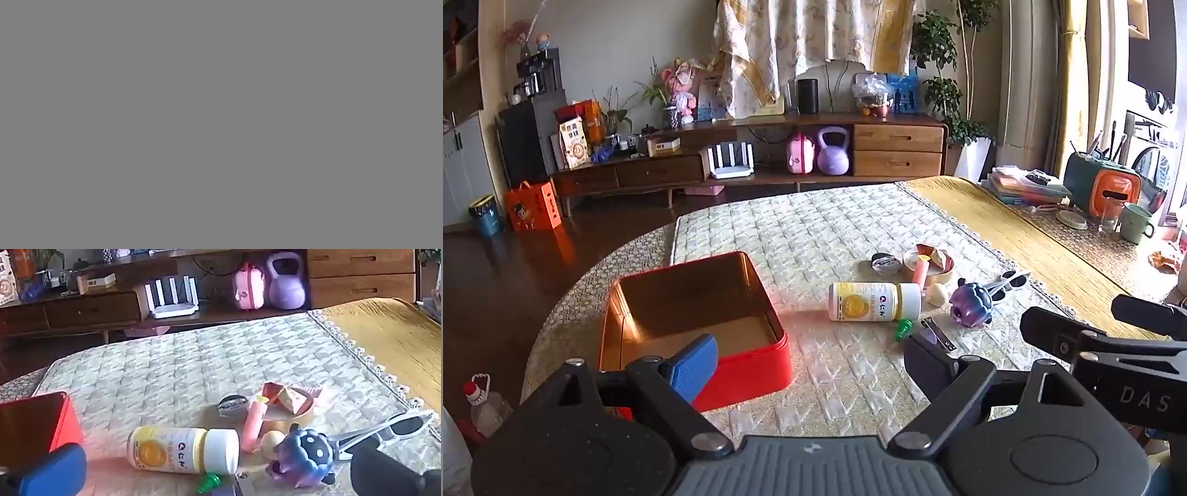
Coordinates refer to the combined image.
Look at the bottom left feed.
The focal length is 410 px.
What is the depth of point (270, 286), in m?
1.87
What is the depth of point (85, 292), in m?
2.02
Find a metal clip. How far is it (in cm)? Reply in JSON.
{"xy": [248, 491], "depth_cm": 34.2}
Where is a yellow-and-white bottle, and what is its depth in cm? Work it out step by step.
Position in the image: (183, 450)
Endpoints: (126, 445), (239, 453)
Apparent span = √((239 - 126)² + (453 - 445)²) = 113 px
Actual span ≈ 10.9 cm
Distance from the camera = focal length × actual span / apparent span = 410 × 10.9 / 113 = 39.5 cm
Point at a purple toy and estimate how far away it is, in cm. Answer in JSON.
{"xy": [303, 455], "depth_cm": 32.6}
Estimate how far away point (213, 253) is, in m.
1.85
